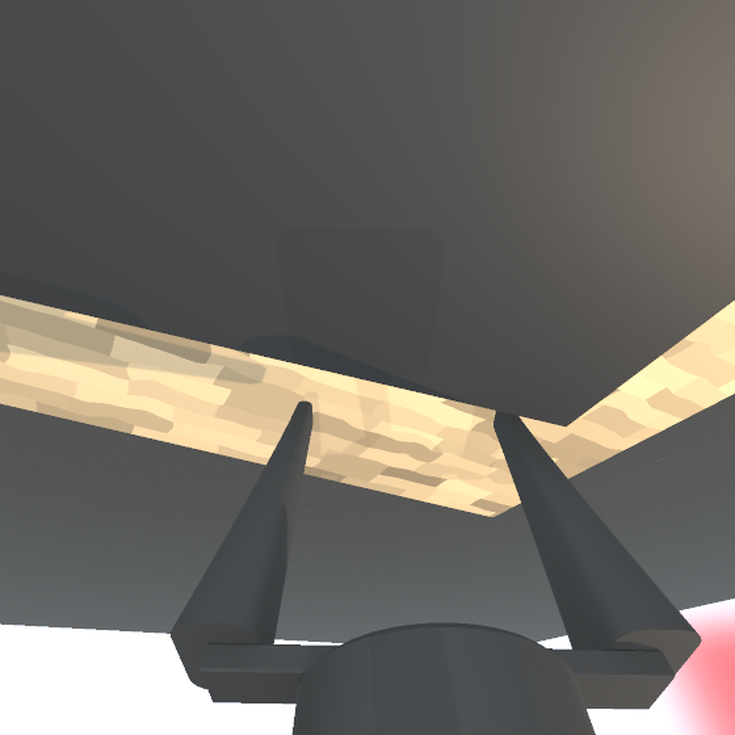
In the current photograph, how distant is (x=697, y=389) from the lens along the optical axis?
0.228m

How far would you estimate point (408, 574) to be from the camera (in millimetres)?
2552

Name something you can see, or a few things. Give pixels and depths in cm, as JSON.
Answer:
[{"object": "box", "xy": [379, 183], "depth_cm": 9.9}]

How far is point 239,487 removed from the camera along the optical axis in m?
1.607

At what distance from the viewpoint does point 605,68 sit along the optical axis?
0.084 metres

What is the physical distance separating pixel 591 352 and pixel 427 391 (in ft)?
0.195

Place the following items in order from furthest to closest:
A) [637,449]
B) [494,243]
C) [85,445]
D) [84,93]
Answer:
[637,449], [85,445], [494,243], [84,93]

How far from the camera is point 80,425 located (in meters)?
1.264

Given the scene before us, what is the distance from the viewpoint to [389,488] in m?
0.306

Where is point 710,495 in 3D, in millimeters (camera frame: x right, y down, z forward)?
(1506, 562, 1824)

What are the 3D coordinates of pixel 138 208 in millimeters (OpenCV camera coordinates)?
(-56, -39, 102)

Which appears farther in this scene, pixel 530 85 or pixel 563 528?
pixel 563 528

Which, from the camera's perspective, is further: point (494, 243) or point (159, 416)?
point (159, 416)

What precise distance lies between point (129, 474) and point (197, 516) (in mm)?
412

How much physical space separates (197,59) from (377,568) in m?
2.678

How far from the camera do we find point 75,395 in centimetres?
21.3

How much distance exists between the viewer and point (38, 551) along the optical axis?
80.46 inches

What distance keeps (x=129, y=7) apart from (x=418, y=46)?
2.07 inches
